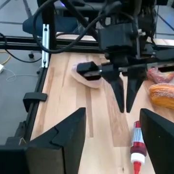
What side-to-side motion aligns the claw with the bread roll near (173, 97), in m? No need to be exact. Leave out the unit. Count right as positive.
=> 0.19
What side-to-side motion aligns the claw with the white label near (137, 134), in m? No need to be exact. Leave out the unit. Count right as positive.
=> 0.08
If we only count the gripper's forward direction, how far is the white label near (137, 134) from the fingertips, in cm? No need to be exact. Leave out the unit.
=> 21
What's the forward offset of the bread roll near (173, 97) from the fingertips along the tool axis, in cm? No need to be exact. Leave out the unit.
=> 30
